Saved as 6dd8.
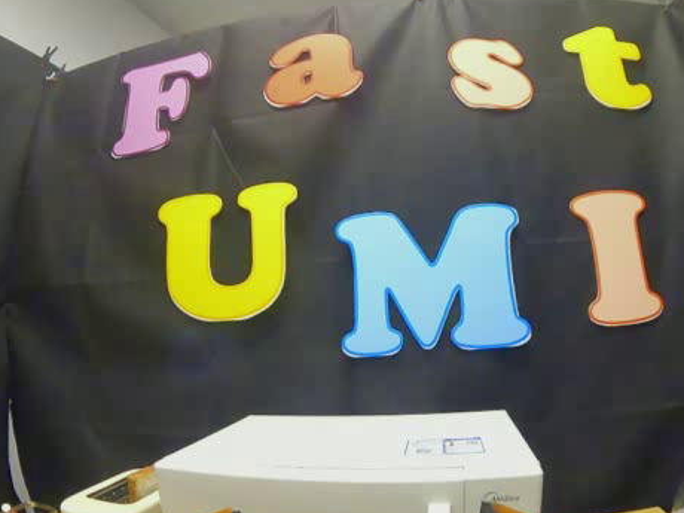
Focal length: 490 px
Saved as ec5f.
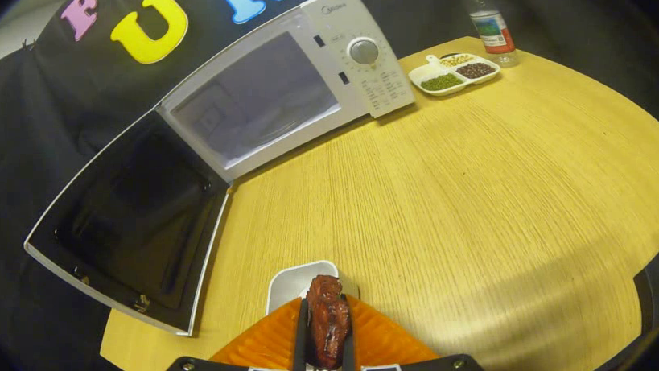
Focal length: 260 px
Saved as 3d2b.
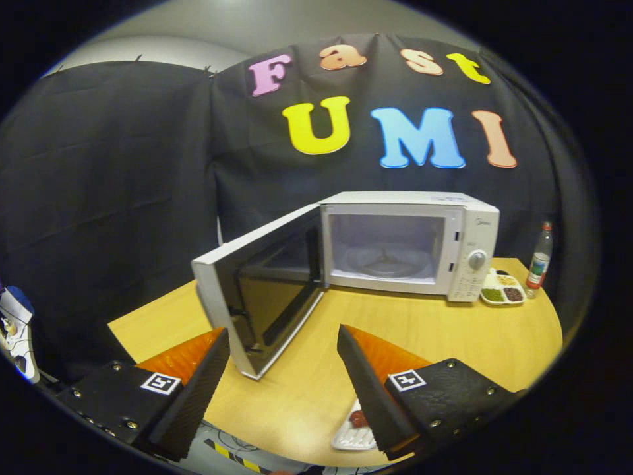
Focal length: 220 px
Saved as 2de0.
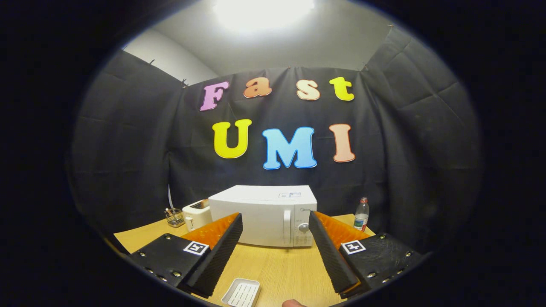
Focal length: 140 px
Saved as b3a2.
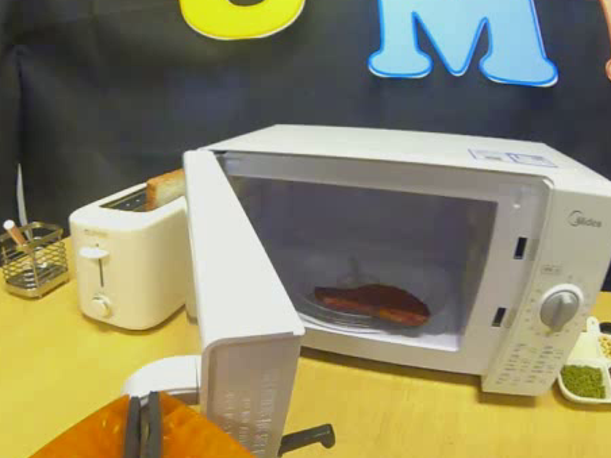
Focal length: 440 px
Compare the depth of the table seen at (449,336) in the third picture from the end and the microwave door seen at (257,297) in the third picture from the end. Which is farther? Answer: the table
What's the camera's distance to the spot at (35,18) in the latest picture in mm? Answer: 843 mm
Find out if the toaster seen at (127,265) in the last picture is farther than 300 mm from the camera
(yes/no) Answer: yes
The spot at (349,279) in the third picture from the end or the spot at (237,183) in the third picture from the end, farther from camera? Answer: the spot at (237,183) in the third picture from the end
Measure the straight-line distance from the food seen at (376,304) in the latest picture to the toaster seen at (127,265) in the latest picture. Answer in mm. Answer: 280 mm
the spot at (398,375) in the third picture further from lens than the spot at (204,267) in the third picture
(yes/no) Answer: no
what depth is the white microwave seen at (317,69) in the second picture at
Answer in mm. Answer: 341 mm
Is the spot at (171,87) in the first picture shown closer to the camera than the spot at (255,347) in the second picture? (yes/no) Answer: no
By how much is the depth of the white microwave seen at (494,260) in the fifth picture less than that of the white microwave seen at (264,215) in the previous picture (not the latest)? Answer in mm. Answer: 76 mm
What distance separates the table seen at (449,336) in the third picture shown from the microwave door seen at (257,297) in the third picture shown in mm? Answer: 350 mm
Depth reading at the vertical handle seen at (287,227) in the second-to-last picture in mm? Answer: 405 mm
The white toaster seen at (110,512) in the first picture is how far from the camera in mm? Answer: 454 mm
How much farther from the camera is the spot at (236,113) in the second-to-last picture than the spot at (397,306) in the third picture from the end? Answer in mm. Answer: 571 mm
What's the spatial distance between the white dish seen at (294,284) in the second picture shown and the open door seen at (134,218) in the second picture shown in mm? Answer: 231 mm
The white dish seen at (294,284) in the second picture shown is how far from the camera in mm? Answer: 214 mm
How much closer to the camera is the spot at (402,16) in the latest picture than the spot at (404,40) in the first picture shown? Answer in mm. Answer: 368 mm
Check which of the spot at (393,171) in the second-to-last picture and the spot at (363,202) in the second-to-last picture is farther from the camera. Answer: the spot at (393,171) in the second-to-last picture
